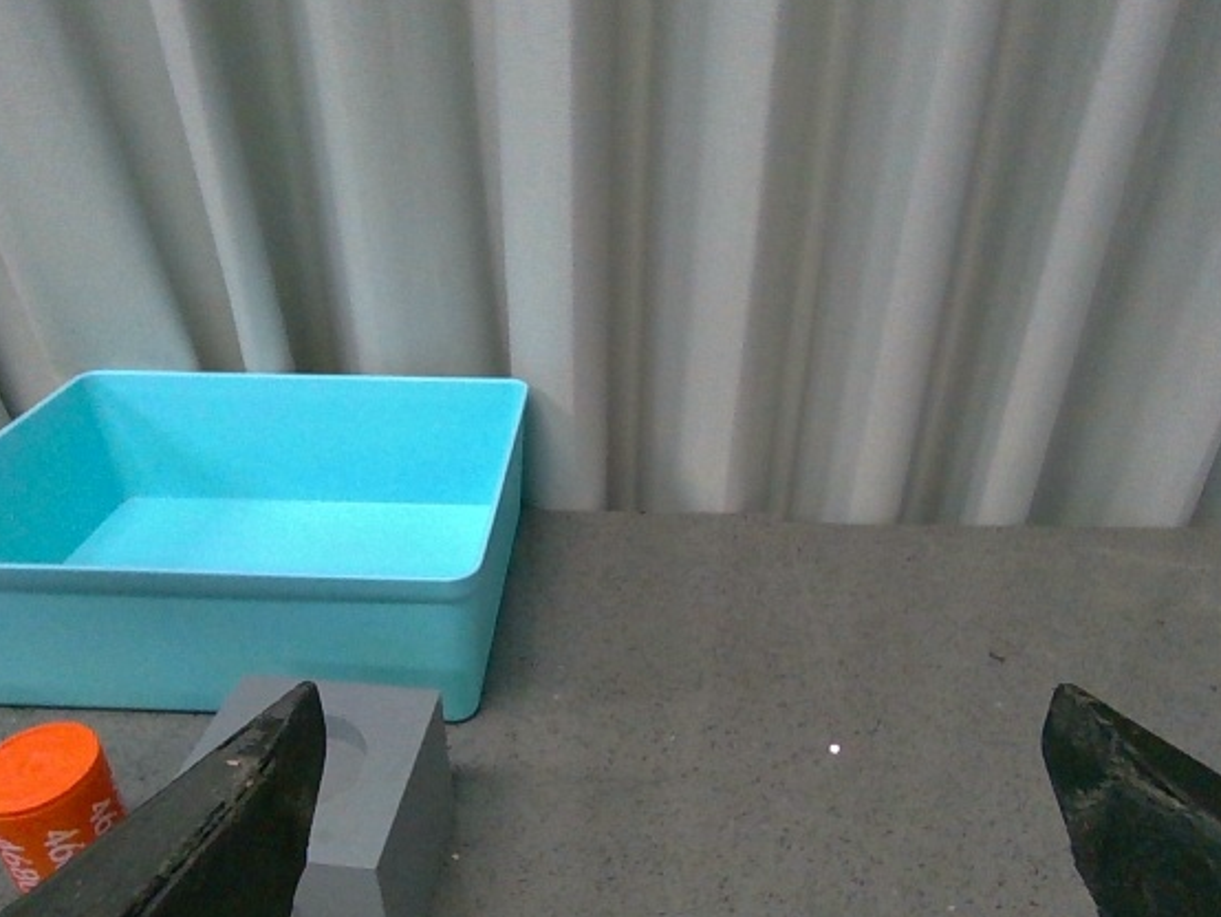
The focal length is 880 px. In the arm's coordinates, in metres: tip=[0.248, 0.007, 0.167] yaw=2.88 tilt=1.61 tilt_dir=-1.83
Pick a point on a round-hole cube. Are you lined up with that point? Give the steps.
Round-hole cube: pixel (362, 854)
Going straight down, the gripper lands: below the image
Error right in the image: about -0.093 m
Error up in the image: about 0.135 m
Image right, in the arm's axes = (cos(yaw), sin(yaw)) = (cos(2.88), sin(2.88)) = (-0.966, 0.259)
Image up, in the arm's axes = (-sin(yaw), cos(yaw)) = (-0.259, -0.966)
Move = error right * image right + error up * image up = -0.093 * (-0.966, 0.259) + 0.135 * (-0.259, -0.966) = (0.055, -0.154) m
New position = tip + move = (0.248, 0.007) + (0.055, -0.154) = (0.303, -0.147) m
Length of the move = sqrt(0.055^2 + (-0.154)^2) = 0.164 m
Lined up (within 0.02 m)? 0.164 >= 0.02, so no
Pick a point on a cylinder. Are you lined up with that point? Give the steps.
Cylinder: pixel (49, 799)
Going straight down, the gripper lands: below the image
Error right in the image: about -0.214 m
Error up in the image: about 0.156 m
Image right, in the arm's axes = (cos(yaw), sin(yaw)) = (cos(2.88), sin(2.88)) = (-0.966, 0.259)
Image up, in the arm's axes = (-sin(yaw), cos(yaw)) = (-0.259, -0.966)
Move = error right * image right + error up * image up = -0.214 * (-0.966, 0.259) + 0.156 * (-0.259, -0.966) = (0.166, -0.206) m
New position = tip + move = (0.248, 0.007) + (0.166, -0.206) = (0.414, -0.199) m
Length of the move = sqrt(0.166^2 + (-0.206)^2) = 0.265 m
Lined up (within 0.02 m)? 0.265 >= 0.02, so no
